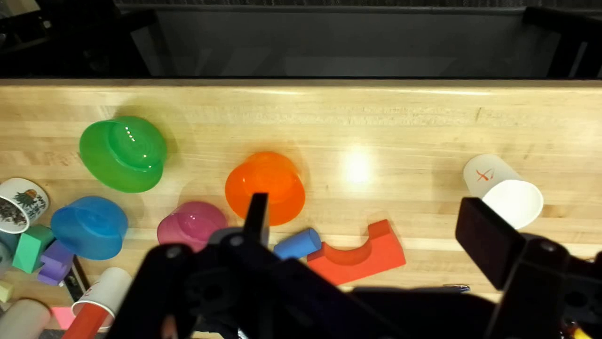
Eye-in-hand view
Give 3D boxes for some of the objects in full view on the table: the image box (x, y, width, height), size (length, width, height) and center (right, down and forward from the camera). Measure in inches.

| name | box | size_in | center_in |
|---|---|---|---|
| green bowl | [79, 116, 88, 77] | [4.5, 4.3, 1.4] | [-10.0, -0.8, 20.3] |

